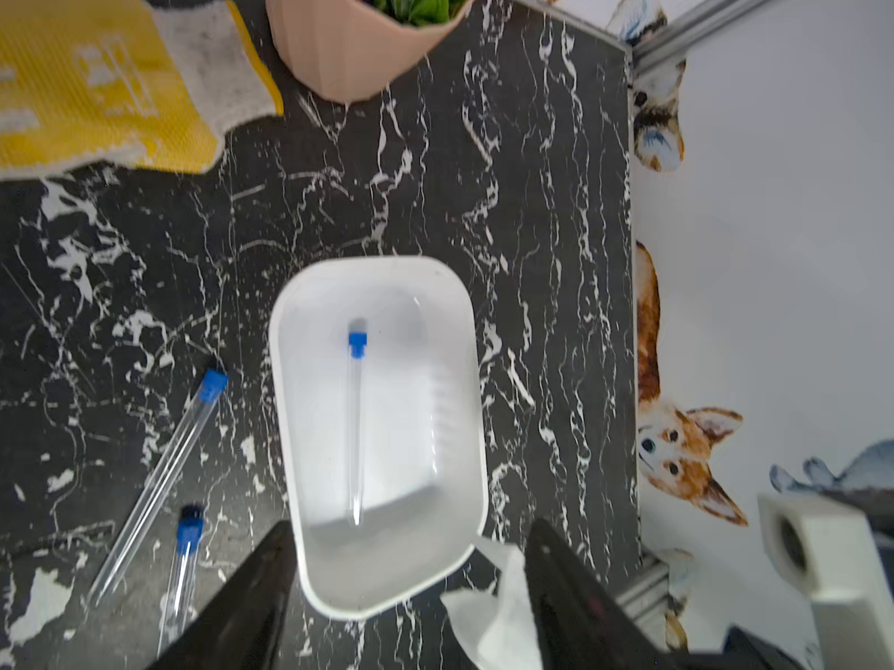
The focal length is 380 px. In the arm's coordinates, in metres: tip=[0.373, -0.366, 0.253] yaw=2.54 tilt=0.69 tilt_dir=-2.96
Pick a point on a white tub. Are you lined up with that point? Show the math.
White tub: at (280, 406)
Going straight down, the gripper lands at: (280, 410)
Gap right in the image: about 0.000 m
Gap up in the image: about 0.002 m
Image right, in the arm's axes = (cos(yaw), sin(yaw)) = (cos(2.54), sin(2.54)) = (-0.824, 0.566)
Image up, in the arm's axes = (-sin(yaw), cos(yaw)) = (-0.566, -0.824)
Move = gap right * image right + gap up * image up = 0.000 * (-0.824, 0.566) + 0.002 * (-0.566, -0.824) = (-0.001, -0.002) m
New position = tip + move = (0.373, -0.366) + (-0.001, -0.002) = (0.372, -0.368) m
Distance to move = sqrt((-0.001)^2 + (-0.002)^2) = 0.002 m
Lined up (within 0.02 m)? 0.002 < 0.02, so yes
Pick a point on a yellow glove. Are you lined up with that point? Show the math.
Yellow glove: at (51, 87)
Going straight down, the gripper lands at: (280, 410)
Gap right in the image: about -0.123 m
Gap up in the image: about 0.186 m
Image right, in the arm's axes = (cos(yaw), sin(yaw)) = (cos(2.54), sin(2.54)) = (-0.824, 0.566)
Image up, in the arm's axes = (-sin(yaw), cos(yaw)) = (-0.566, -0.824)
Move = gap right * image right + gap up * image up = -0.123 * (-0.824, 0.566) + 0.186 * (-0.566, -0.824) = (-0.004, -0.223) m
New position = tip + move = (0.373, -0.366) + (-0.004, -0.223) = (0.369, -0.589) m
Distance to move = sqrt((-0.004)^2 + (-0.223)^2) = 0.223 m
Lined up (within 0.02 m)? 0.223 >= 0.02, so no
